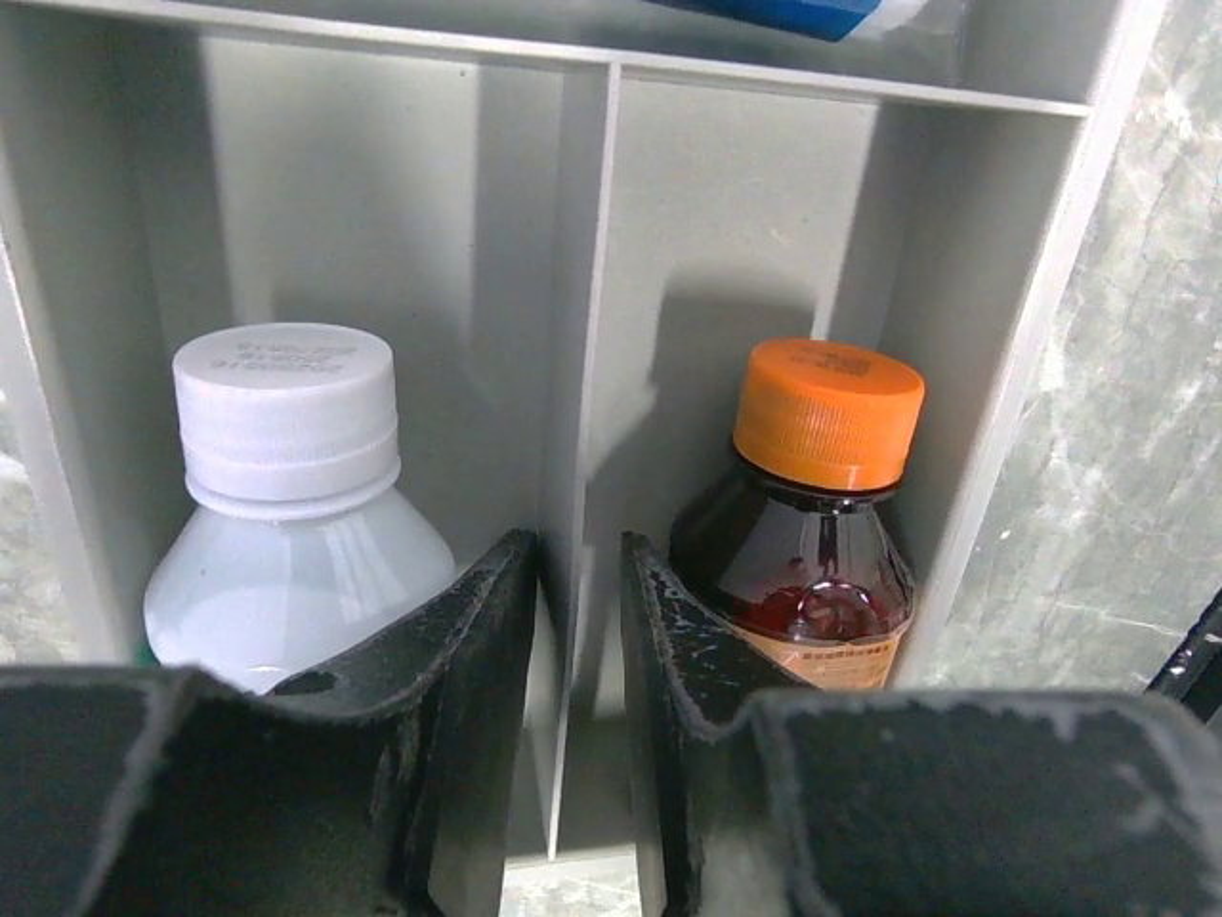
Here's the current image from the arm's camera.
**Question:** I'm curious how wide the orange cap is.
A: 1.4 centimetres
B: 0.8 centimetres
C: 0.4 centimetres
D: 2.7 centimetres
**Answer:** D

**Question:** Report the depth value at the amber bottle at (783,545).
A: 7.5 centimetres
B: 11.7 centimetres
C: 18.4 centimetres
**Answer:** B

